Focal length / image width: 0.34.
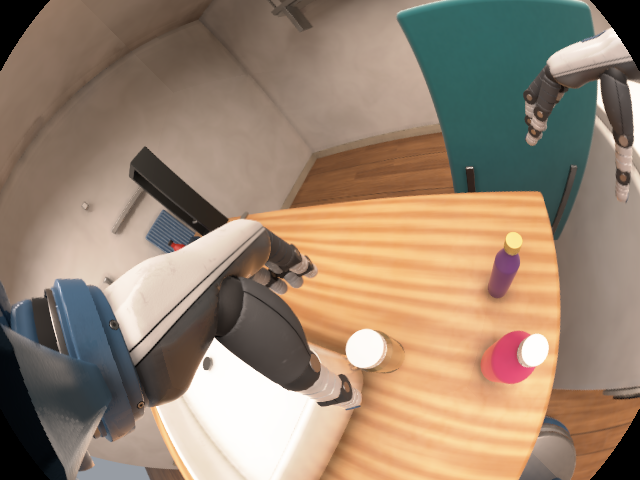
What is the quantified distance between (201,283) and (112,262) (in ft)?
6.43

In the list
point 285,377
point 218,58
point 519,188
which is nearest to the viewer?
point 285,377

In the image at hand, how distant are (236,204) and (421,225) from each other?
202.1 centimetres

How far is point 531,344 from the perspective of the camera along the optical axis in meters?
0.12

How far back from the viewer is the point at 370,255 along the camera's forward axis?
52.9cm

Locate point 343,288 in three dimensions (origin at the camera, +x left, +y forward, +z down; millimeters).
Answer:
(-57, 519, 118)

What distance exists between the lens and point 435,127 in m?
1.94

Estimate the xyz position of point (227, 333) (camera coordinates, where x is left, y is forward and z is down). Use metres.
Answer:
(0.044, 0.091, 0.045)

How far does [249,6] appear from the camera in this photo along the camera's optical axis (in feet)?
4.06

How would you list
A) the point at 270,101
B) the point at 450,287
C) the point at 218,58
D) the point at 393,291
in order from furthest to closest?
the point at 270,101, the point at 218,58, the point at 393,291, the point at 450,287

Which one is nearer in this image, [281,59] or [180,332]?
[180,332]

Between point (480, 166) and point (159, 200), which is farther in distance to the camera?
point (159, 200)

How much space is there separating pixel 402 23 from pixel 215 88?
2318mm

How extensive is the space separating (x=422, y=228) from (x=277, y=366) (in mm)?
479

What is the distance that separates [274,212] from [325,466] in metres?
0.89

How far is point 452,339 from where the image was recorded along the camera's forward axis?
0.32 meters

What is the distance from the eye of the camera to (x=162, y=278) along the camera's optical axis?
0.07 meters

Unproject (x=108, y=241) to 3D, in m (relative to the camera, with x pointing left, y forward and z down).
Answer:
(1.686, 1.154, 0.012)

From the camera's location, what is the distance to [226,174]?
79.87 inches

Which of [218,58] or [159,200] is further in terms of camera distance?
[218,58]

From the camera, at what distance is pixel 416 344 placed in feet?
1.15

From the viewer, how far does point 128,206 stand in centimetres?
123.7

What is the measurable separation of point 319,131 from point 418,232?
2.61 m
